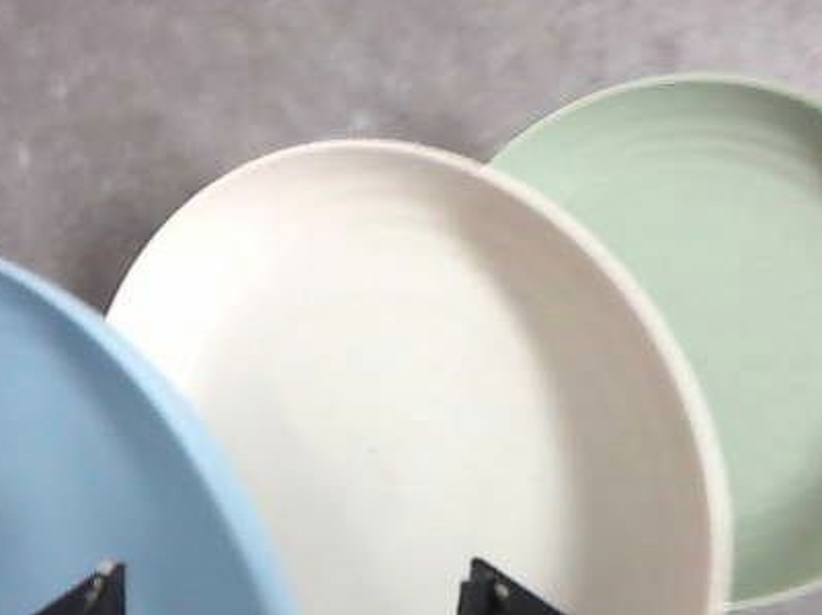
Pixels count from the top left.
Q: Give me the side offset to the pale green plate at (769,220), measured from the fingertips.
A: right 17.6 cm
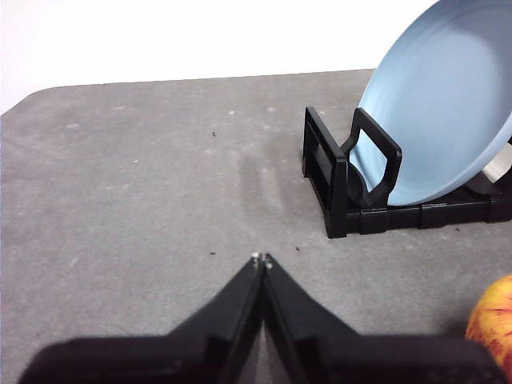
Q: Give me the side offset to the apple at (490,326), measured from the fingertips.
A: right 11.2 cm
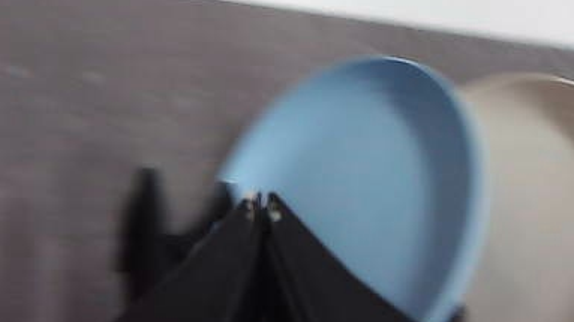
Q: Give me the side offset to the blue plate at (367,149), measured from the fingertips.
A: right 6.2 cm
